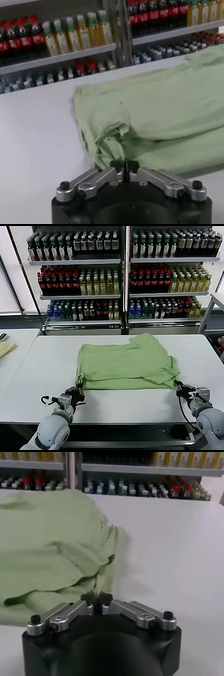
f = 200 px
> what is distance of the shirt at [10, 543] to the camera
30.5 cm
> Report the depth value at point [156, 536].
37.3 cm
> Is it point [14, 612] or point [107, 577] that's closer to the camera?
point [14, 612]
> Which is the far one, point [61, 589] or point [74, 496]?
point [74, 496]
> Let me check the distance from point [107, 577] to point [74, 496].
29.6 cm
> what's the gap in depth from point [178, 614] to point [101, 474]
123.4 cm
